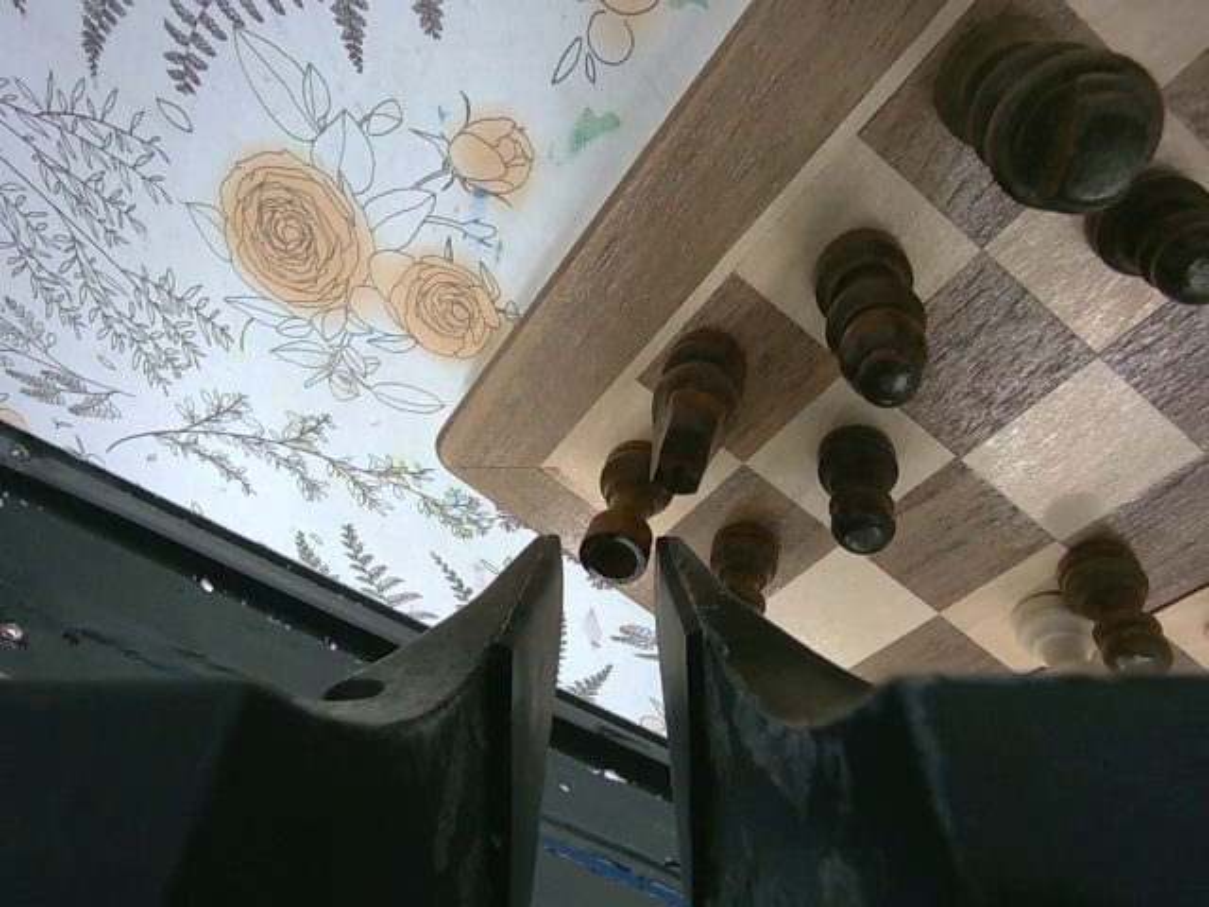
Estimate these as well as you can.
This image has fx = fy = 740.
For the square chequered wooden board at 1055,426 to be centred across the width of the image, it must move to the left.
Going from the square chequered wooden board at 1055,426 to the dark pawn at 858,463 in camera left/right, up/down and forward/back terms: 0.04m left, 0.01m down and 0.00m forward.
